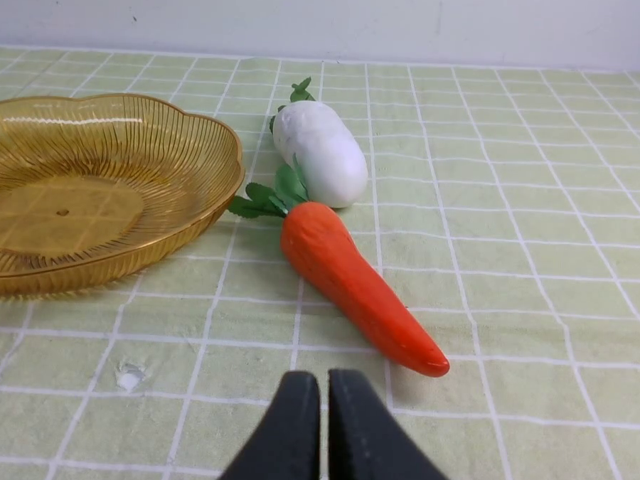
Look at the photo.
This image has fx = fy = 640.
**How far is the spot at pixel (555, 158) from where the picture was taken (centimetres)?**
Estimated at 54.9cm.

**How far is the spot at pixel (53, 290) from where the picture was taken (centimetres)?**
Estimated at 34.7cm.

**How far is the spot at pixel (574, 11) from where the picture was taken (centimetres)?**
Estimated at 71.6cm.

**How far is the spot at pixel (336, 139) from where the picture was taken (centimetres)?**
Estimated at 45.3cm.

